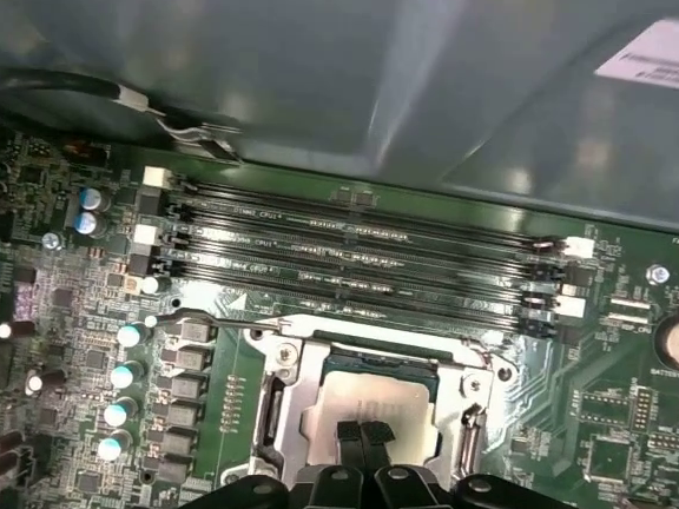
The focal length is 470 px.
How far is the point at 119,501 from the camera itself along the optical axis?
171 mm

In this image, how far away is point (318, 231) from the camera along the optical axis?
0.175 meters

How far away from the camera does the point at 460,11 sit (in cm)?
6.7

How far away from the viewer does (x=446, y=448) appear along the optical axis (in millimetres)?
168

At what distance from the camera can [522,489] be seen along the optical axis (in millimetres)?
105

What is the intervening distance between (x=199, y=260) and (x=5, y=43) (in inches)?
3.45

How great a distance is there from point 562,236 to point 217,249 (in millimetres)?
130

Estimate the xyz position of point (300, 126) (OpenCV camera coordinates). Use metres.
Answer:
(-0.012, -0.039, 0.144)

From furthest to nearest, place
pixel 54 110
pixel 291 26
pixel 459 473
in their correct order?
pixel 459 473 > pixel 54 110 > pixel 291 26

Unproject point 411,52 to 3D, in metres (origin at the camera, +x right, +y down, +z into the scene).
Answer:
(0.013, -0.036, 0.084)

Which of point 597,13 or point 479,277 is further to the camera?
point 479,277

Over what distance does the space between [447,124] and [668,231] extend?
12.2 cm

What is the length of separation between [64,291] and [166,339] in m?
0.043

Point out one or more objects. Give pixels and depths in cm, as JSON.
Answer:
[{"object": "pale cpu", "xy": [371, 397], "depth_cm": 16.6}, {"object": "green motherboard", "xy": [617, 445], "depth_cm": 17.6}, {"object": "silver cpu cover", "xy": [297, 422], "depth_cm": 16.7}]

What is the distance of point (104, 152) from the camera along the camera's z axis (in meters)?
0.175

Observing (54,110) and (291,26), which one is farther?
(54,110)

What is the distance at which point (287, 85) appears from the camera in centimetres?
11.3

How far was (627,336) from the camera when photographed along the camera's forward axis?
178mm
